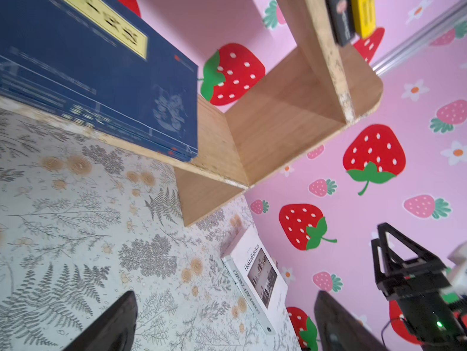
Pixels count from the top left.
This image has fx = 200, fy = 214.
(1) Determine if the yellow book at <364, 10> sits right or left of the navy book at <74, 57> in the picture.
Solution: Right
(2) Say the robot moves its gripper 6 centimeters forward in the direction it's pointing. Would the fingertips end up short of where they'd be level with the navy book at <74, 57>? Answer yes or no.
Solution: Yes
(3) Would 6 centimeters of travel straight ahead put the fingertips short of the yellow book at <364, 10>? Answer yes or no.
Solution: Yes
